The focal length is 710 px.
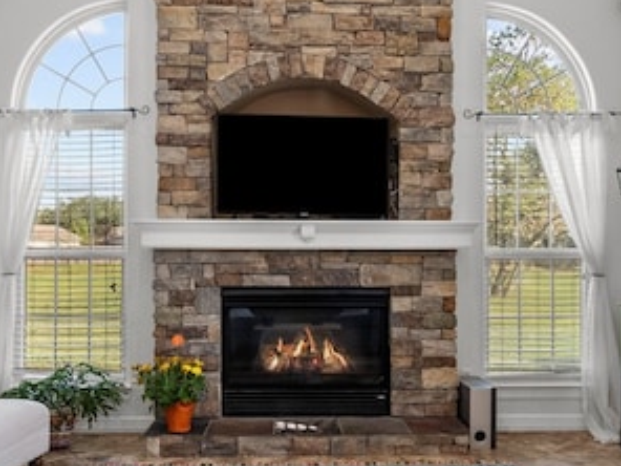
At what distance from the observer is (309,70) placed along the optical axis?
4.84 metres

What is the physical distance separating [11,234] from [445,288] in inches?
117

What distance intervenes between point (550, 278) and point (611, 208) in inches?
25.7

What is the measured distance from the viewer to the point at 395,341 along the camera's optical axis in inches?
189

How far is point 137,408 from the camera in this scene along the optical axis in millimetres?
4869

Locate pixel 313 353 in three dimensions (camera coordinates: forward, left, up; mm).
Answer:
(4819, -22, -830)

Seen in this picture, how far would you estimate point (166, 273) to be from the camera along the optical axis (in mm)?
4746

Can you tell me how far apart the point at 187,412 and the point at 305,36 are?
261 cm

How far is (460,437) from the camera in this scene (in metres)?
4.37

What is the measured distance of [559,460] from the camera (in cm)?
426

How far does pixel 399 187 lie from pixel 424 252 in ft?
1.56

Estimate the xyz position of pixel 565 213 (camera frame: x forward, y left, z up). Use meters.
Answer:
(4.98, -1.78, 0.13)

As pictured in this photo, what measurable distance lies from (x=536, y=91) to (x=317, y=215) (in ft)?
6.07

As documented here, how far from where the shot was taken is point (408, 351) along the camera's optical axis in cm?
480

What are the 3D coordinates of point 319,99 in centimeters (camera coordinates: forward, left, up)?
(501, -7, 93)

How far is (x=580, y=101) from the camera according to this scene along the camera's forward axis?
5.17 metres

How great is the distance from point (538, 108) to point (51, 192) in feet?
11.5

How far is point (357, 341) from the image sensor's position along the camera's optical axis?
191 inches
